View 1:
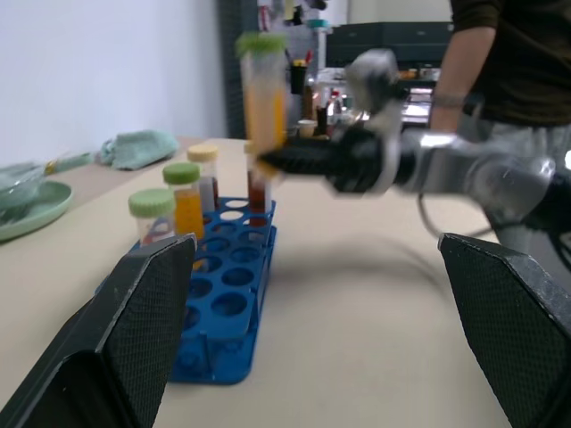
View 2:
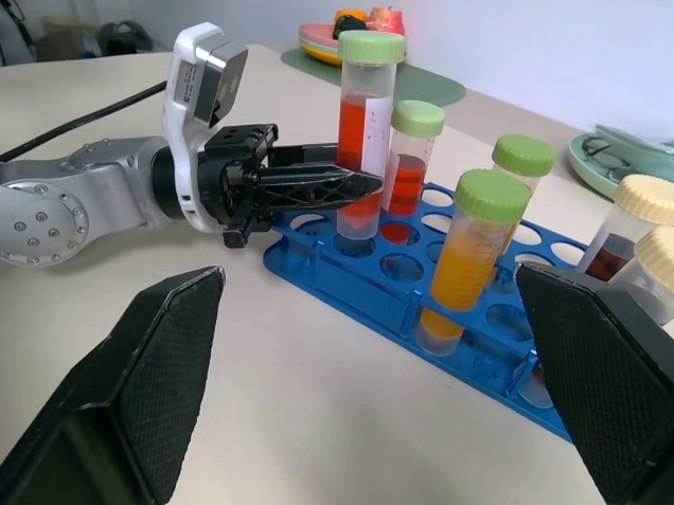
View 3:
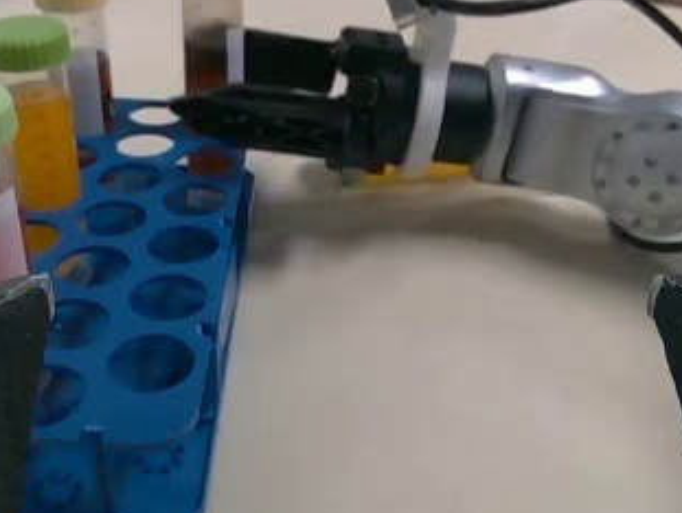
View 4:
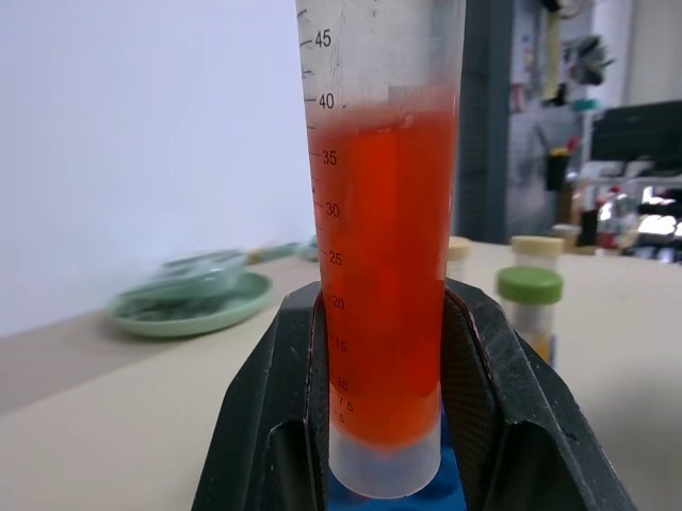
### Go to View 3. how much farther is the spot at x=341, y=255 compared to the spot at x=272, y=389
Around 7.4cm

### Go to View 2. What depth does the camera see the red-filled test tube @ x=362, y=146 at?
Around 23.7cm

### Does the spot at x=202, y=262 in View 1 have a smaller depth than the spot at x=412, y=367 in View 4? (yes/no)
No

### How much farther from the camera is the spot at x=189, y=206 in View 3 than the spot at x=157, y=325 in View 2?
30.5cm

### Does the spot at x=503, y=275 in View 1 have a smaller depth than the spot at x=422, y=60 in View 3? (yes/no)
Yes

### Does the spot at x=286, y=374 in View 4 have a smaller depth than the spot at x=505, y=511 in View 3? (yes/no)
Yes

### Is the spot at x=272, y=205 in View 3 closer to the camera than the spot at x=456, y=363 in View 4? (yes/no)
No

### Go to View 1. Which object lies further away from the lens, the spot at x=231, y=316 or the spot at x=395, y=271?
The spot at x=395, y=271

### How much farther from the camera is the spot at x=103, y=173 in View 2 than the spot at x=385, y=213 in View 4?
17.1cm

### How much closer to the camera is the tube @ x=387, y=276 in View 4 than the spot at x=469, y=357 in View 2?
19.3cm

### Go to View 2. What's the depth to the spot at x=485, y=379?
Around 26.1cm

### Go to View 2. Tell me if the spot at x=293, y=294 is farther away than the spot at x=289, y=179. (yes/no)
Yes

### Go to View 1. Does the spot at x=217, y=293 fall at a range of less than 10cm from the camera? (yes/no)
No

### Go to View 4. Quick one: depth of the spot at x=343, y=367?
Around 9.0cm

